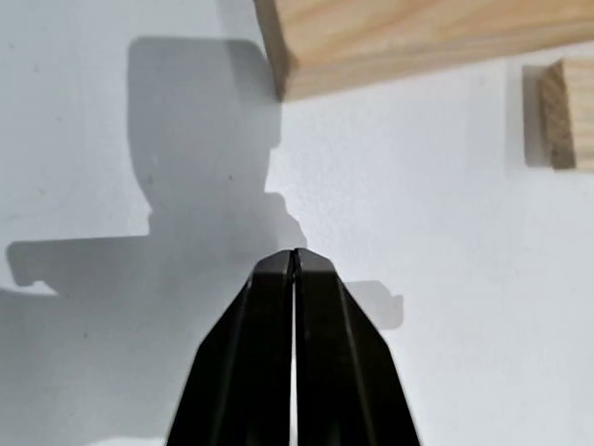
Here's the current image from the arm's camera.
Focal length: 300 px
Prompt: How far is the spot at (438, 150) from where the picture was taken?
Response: 12.4 centimeters.

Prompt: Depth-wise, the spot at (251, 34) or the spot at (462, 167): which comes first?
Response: The spot at (251, 34).

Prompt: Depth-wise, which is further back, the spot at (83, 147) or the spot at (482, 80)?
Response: The spot at (482, 80).

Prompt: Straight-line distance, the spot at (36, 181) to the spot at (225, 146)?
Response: 6.1 centimeters.

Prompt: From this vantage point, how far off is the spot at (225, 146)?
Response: 10.8 centimeters.

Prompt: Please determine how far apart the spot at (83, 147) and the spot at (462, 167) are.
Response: 14.2 centimeters.

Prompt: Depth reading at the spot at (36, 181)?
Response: 9.7 centimeters.

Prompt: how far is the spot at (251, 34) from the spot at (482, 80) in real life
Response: 9.2 centimeters.

